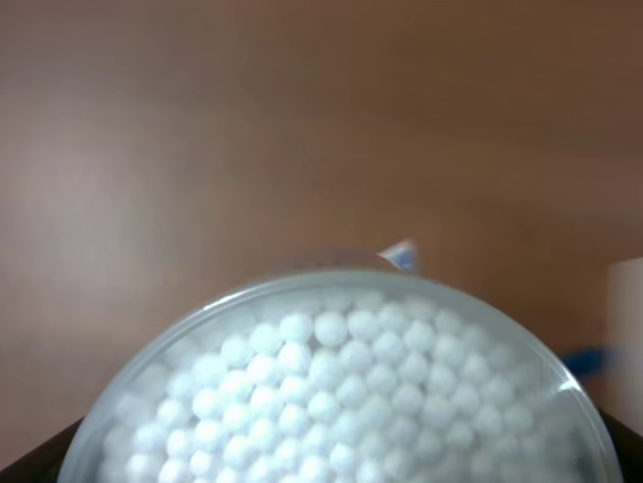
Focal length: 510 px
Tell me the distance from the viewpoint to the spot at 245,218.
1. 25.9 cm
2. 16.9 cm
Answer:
1.
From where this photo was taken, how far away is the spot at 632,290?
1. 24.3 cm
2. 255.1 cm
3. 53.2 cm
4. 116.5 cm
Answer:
1.
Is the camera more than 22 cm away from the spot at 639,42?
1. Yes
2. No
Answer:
1.
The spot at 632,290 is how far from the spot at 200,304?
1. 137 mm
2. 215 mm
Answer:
2.
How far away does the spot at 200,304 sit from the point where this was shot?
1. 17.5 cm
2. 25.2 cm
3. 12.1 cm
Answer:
2.
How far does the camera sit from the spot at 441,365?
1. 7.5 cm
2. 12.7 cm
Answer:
1.
